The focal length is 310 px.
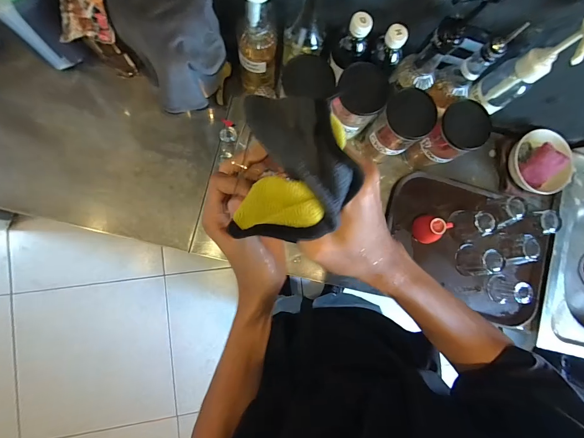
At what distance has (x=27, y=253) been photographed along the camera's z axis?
4.448 ft

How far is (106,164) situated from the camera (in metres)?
0.669

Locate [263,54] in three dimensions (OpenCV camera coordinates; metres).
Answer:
(-0.052, -0.304, 0.589)

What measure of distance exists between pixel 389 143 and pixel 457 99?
15.4cm

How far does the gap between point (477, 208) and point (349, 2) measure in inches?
21.16

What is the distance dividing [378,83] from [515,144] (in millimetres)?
422

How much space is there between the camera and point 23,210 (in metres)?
0.666

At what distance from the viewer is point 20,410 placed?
129.6 centimetres

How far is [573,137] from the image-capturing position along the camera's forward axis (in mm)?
728

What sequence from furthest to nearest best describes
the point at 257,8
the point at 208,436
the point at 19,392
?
the point at 19,392
the point at 257,8
the point at 208,436

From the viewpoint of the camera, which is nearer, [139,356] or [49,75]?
[49,75]

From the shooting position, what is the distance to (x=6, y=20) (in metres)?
0.481

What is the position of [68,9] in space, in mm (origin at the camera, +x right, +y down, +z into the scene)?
(-377, -353, 552)

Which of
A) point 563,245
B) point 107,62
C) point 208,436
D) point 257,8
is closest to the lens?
point 208,436

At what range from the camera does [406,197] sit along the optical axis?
71.3 cm

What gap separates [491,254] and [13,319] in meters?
1.742

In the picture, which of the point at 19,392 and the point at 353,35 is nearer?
the point at 353,35

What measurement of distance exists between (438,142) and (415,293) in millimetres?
457

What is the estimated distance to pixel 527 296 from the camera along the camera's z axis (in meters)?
0.665

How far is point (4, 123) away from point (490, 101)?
3.210 feet

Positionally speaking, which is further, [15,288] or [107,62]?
[15,288]

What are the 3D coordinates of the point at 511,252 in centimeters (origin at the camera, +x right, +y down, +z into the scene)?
(52.8, 8.1, 72.7)

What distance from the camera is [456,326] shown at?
28.6cm
